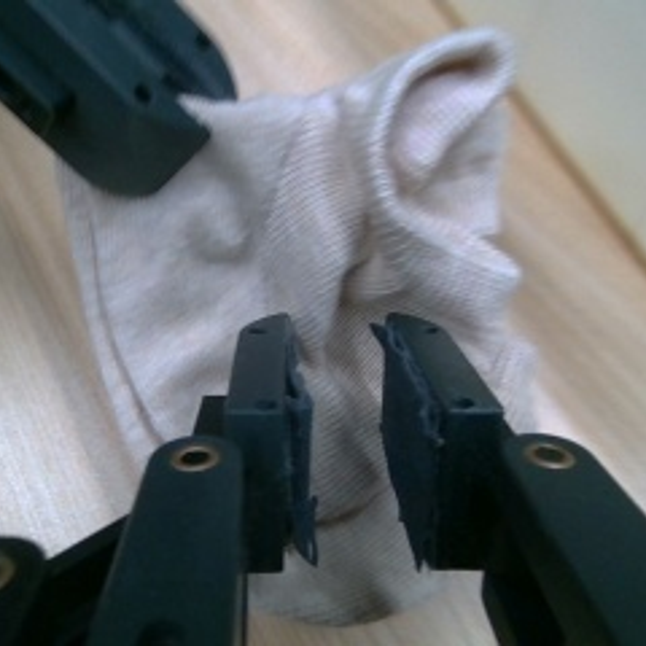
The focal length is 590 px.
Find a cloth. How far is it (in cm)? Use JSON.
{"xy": [321, 222], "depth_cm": 10.0}
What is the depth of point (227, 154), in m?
0.099
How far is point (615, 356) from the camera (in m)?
0.141
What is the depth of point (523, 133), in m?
0.169
